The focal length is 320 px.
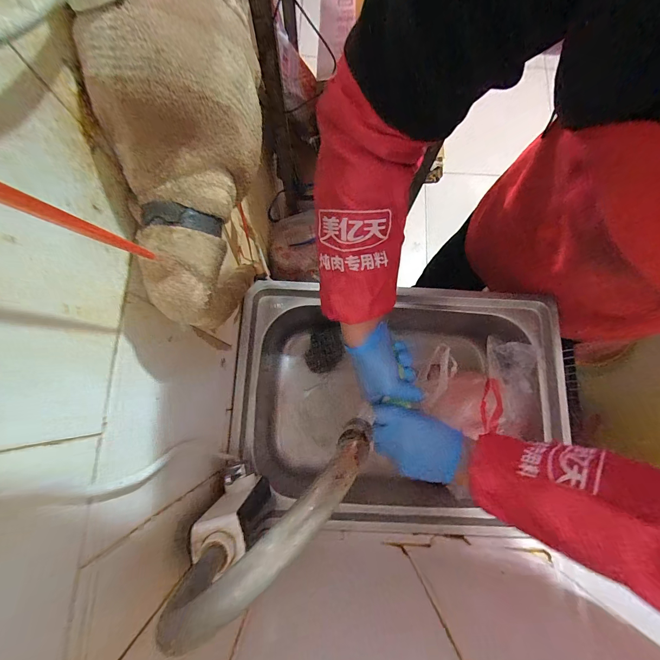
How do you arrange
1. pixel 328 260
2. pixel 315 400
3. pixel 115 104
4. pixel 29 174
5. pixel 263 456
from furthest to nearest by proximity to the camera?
pixel 315 400 > pixel 263 456 > pixel 328 260 > pixel 115 104 > pixel 29 174

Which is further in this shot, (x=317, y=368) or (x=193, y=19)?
(x=317, y=368)

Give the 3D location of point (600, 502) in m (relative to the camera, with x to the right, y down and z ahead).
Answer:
(0.232, 0.148, 0.274)

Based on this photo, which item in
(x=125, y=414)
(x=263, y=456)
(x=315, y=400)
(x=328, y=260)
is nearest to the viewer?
(x=125, y=414)

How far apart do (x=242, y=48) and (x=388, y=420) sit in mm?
388

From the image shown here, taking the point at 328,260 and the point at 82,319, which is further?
the point at 328,260

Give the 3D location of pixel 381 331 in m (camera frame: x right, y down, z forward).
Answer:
(0.068, 0.002, 0.424)

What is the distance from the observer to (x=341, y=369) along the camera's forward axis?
756mm

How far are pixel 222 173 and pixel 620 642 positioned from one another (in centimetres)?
62.6

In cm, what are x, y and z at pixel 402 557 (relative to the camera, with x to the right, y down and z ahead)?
(10.7, 33.3, 46.6)

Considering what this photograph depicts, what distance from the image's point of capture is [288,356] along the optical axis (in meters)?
0.740

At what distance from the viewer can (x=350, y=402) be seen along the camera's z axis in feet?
2.467

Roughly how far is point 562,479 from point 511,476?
0.142ft

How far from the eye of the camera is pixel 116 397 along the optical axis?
25.3 cm

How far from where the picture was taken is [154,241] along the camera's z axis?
8.76 inches

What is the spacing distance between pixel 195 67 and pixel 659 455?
97.7cm

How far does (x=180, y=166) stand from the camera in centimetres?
22.2

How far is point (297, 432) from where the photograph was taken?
0.706 m

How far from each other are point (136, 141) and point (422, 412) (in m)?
0.405

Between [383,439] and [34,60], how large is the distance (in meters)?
0.438

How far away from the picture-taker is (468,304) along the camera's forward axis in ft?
2.038

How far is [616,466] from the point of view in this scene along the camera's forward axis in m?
0.299

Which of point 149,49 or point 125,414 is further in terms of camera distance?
point 125,414
